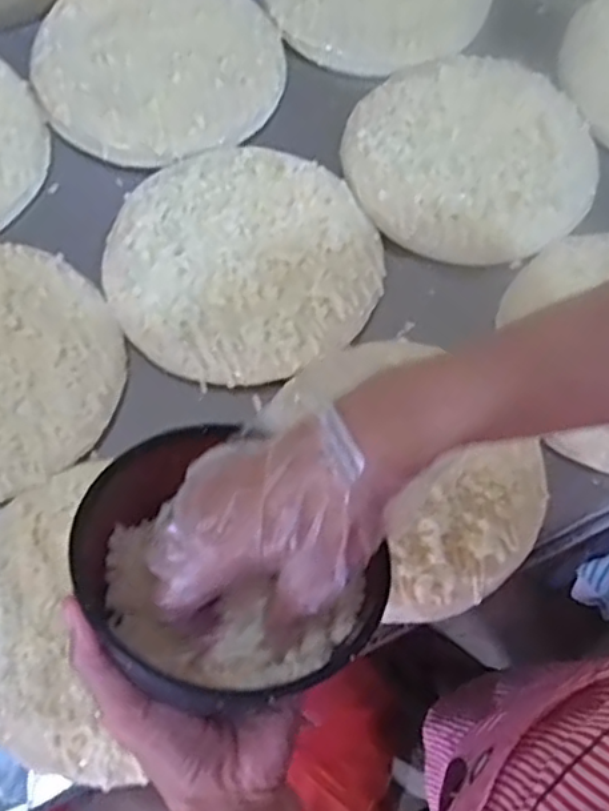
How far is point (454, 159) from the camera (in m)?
0.629
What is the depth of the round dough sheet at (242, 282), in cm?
59.5
